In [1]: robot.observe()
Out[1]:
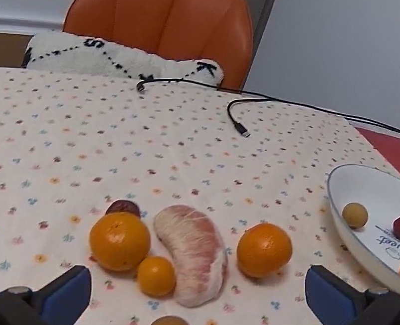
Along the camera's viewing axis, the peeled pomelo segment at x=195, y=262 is 24 cm out.
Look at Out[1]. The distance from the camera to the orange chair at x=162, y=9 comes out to 91 cm.
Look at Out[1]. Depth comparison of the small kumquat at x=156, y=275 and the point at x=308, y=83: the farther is the point at x=308, y=83.
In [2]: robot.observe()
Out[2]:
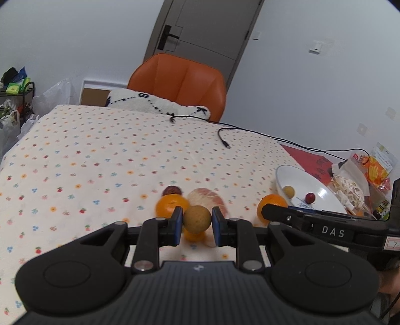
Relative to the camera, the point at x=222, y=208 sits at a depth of 23 cm.
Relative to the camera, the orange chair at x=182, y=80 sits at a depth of 86 cm.
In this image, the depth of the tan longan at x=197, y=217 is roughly 14 cm.
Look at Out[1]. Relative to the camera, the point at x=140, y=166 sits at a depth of 35 cm.
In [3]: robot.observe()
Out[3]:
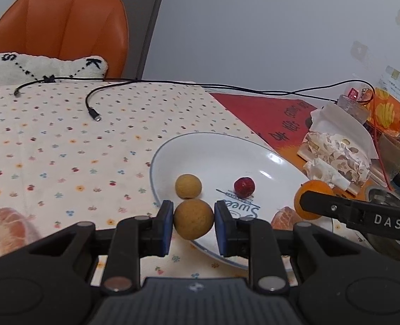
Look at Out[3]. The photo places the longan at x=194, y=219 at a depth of 14 cm.
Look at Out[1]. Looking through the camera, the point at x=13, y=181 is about 27 cm away.
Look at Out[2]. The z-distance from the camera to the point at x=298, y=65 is 101 cm.
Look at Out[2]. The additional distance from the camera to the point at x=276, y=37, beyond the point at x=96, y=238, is 109 cm.
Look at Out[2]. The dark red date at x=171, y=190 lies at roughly 23 cm from the camera.
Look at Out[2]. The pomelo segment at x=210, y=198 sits 24 cm from the camera.
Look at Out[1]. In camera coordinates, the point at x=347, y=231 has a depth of 29 cm.
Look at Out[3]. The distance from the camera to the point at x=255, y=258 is 8 cm.
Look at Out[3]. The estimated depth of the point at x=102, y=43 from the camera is 71 cm.
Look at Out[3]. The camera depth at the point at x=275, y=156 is 34 cm.
